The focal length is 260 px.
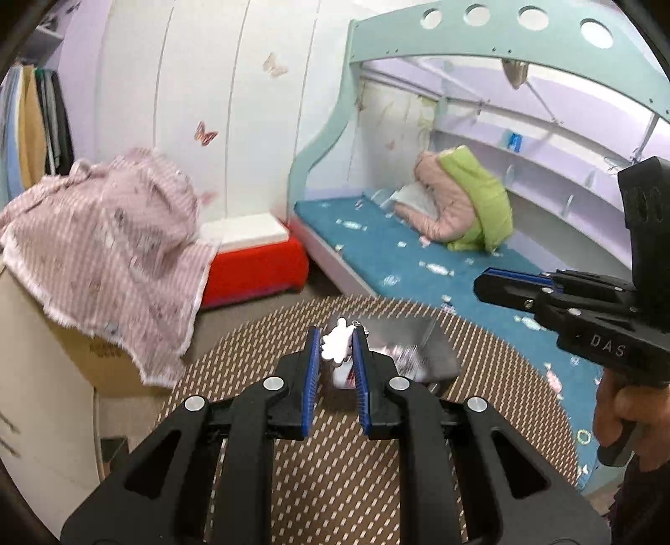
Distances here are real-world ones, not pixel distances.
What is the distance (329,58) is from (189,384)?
5.239 ft

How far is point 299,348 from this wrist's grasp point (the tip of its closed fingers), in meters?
0.218

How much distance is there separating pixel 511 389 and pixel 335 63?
1.630m

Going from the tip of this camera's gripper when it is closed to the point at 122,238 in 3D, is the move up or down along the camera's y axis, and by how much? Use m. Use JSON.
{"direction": "up", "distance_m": 0.118}

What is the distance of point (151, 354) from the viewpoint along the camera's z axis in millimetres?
614

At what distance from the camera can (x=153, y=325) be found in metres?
0.612

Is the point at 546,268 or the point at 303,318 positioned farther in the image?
the point at 546,268

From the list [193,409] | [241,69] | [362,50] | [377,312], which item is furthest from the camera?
[362,50]

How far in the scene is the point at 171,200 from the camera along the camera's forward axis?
33.54 inches

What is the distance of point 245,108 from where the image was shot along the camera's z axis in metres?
1.079

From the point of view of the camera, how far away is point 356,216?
4.825ft

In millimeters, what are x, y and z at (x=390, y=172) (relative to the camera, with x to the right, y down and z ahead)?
(410, -723, 1774)

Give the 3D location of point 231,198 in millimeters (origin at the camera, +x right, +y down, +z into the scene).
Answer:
(-581, -404, 1323)

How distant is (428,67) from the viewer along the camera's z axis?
975 millimetres

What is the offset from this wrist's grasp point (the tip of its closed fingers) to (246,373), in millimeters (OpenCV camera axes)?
(-109, 92, 153)

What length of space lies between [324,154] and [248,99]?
1.883 ft

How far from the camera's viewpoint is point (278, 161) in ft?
4.414

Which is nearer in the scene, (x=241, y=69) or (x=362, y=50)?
(x=241, y=69)

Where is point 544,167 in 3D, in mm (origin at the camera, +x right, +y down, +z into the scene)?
(1226, -603, 1038)

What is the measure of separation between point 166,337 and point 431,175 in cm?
146.7

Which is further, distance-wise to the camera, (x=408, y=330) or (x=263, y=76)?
(x=263, y=76)

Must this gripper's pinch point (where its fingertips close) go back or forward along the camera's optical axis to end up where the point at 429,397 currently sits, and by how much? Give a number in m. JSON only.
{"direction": "back", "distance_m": 0.062}

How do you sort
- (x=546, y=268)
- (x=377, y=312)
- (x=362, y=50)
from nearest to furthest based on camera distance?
(x=377, y=312)
(x=362, y=50)
(x=546, y=268)

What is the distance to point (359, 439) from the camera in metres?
0.231

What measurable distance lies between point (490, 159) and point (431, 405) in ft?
6.088

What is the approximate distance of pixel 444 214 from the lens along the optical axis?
1257mm

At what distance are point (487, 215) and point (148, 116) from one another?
180.4cm
